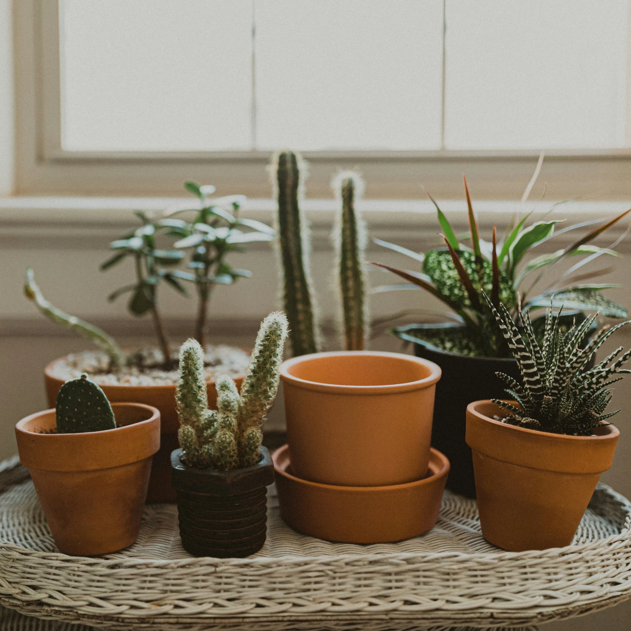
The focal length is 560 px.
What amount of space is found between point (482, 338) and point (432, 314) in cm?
13

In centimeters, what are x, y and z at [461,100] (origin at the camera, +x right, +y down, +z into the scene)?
(30, -44, 116)

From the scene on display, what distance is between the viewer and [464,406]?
70cm

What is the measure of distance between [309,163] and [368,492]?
750 millimetres

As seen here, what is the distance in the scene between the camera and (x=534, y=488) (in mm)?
554

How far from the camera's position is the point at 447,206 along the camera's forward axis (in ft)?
3.34

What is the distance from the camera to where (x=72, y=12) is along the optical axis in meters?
1.17

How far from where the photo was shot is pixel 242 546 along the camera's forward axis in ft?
1.87

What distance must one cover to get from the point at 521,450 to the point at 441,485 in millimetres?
126

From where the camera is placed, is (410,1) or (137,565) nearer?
(137,565)

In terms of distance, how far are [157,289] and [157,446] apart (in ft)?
1.59

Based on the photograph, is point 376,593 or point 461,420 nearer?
point 376,593

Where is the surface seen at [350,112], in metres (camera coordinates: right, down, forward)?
(0.07, -0.43, 1.18)

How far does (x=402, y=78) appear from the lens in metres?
1.16

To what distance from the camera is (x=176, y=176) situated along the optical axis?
1160 mm

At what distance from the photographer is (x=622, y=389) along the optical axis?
0.93 m

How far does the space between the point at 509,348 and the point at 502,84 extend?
30.3 inches

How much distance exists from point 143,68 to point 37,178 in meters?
0.32

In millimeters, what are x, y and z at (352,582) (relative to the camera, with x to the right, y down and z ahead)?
(33, 238, 501)

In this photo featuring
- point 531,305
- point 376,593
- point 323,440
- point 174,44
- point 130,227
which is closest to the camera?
point 376,593

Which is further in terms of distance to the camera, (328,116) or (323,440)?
(328,116)

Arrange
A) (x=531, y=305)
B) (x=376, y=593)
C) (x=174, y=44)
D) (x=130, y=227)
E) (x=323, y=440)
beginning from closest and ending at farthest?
(x=376, y=593) < (x=323, y=440) < (x=531, y=305) < (x=130, y=227) < (x=174, y=44)

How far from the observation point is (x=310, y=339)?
0.83 metres
